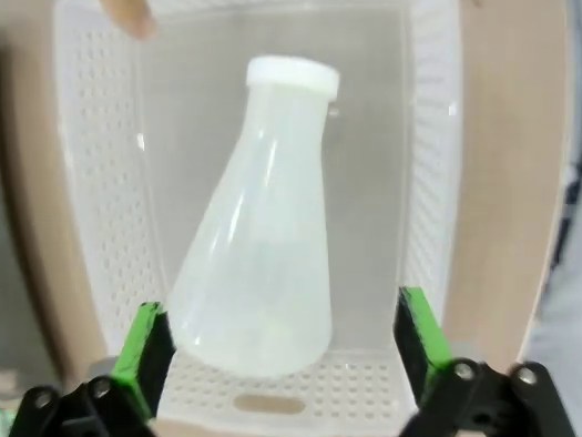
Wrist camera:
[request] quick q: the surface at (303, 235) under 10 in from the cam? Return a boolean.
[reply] True
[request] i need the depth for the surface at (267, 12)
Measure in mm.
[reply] Approximately 237 mm.
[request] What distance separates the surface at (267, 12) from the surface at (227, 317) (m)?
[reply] Around 0.190 m, point to point.
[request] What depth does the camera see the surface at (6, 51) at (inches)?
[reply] 10.3 in or so.
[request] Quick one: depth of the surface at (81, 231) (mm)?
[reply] 218 mm from the camera.
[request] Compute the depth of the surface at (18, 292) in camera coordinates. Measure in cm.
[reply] The camera is 33.6 cm from the surface at (18, 292).
